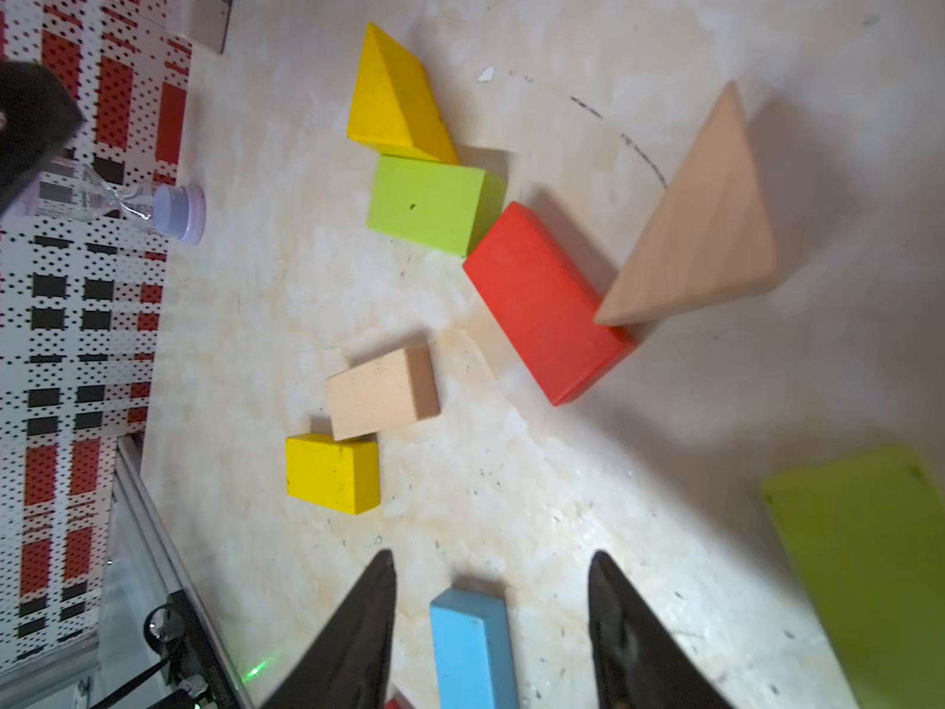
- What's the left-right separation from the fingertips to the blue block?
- Left by 0.4 cm
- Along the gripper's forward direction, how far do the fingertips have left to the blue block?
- 2.4 cm
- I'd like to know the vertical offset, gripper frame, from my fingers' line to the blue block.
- Down by 7.0 cm
